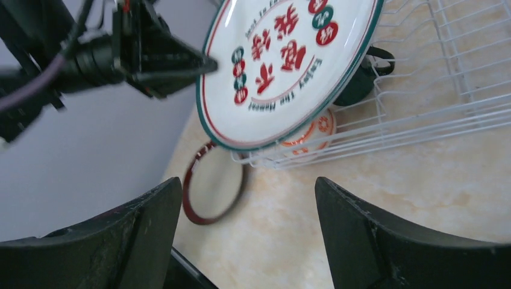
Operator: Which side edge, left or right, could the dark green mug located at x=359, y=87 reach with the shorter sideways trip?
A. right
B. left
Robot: A
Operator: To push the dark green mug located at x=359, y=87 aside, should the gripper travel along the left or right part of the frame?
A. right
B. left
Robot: A
